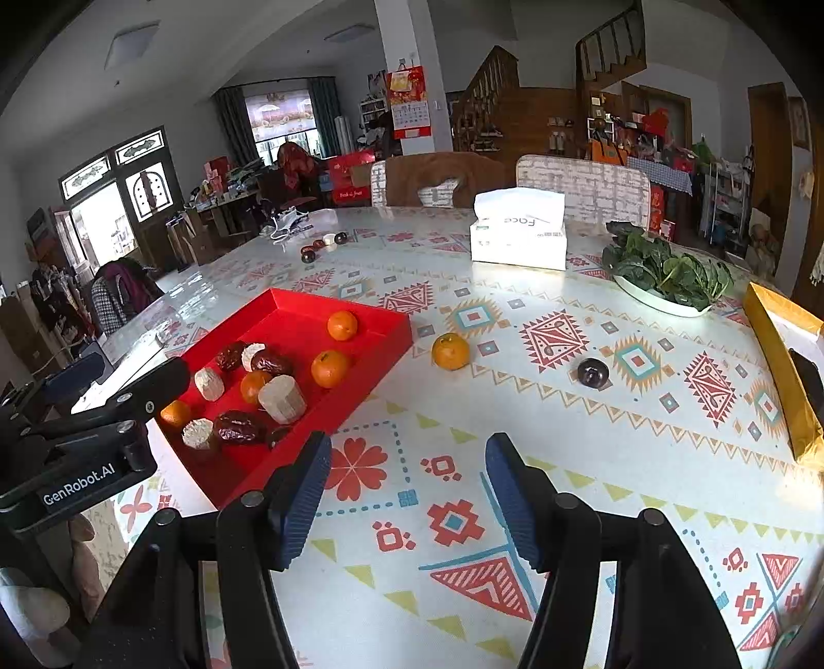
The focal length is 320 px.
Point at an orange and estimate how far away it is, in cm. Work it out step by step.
Position in the image: (450, 349)
Opposite edges: (431, 351), (469, 351)
Size in the image = 469 - 431 = 38 px
True size ≈ 3.3 cm
Distance = focal length × true size / size in the image = 320 × 3.3 / 38 = 27.8 cm
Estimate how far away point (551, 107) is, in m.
2.58
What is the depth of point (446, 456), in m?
0.21
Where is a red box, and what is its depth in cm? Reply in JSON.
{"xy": [287, 321], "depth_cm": 38.8}
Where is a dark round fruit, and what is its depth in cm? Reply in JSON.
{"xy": [593, 372], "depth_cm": 22.4}
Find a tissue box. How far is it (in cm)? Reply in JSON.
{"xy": [519, 228], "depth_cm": 38.7}
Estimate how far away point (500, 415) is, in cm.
23.4
